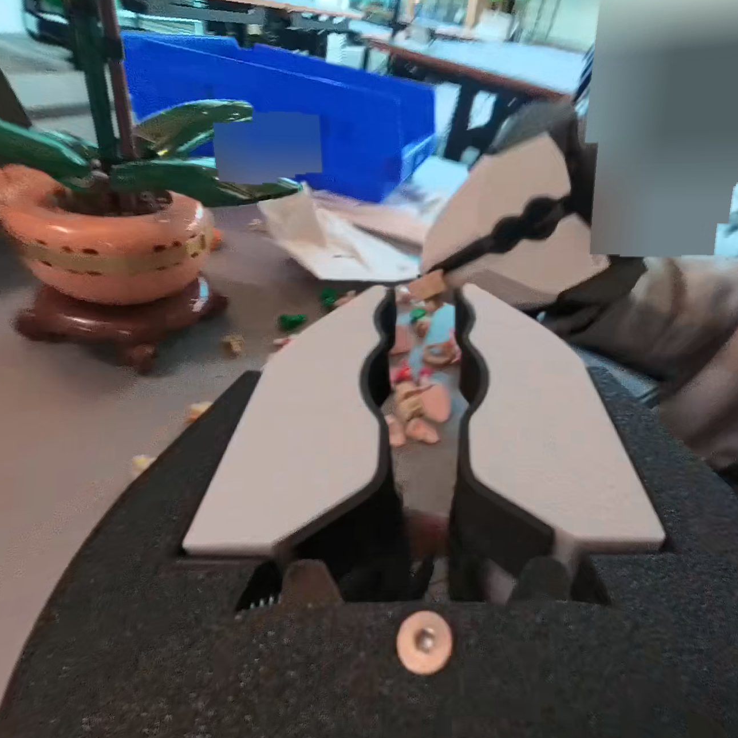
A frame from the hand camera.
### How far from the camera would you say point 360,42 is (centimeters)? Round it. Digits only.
376

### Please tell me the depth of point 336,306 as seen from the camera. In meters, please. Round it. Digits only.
0.31

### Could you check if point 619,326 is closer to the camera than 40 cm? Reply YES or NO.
YES

